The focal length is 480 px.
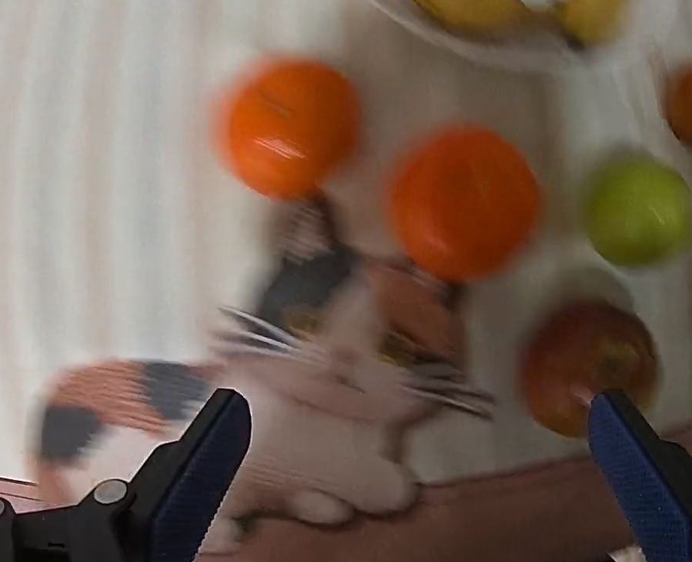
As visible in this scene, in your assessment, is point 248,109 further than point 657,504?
Yes

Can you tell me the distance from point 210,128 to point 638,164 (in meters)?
0.207

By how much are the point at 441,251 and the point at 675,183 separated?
0.110 m

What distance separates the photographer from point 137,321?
224mm

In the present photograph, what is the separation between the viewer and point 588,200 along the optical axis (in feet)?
0.630

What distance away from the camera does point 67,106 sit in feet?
0.771

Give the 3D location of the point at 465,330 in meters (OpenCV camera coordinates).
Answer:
(0.055, 0.023, 0.213)

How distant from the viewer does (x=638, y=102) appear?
21.3cm

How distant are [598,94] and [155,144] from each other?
0.238 metres

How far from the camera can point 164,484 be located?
77 mm

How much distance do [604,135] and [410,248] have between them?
0.130 metres

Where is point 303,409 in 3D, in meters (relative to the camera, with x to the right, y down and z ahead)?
(-0.021, 0.060, 0.216)

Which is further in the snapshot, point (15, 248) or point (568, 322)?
point (15, 248)

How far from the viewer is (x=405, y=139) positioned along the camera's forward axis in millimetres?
220

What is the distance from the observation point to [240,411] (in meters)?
0.110

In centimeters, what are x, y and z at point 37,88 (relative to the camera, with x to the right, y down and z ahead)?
(-20.2, -11.7, 23.8)

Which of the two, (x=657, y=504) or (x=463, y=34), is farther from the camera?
(x=463, y=34)

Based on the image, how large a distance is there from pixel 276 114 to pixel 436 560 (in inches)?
8.67

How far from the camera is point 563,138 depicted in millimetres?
215

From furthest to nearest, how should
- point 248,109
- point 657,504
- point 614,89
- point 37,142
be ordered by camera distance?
1. point 37,142
2. point 614,89
3. point 248,109
4. point 657,504

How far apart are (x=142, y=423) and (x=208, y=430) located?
5.98 inches

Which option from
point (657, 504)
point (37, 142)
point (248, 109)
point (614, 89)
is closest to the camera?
point (657, 504)

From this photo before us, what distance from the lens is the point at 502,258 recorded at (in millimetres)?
174
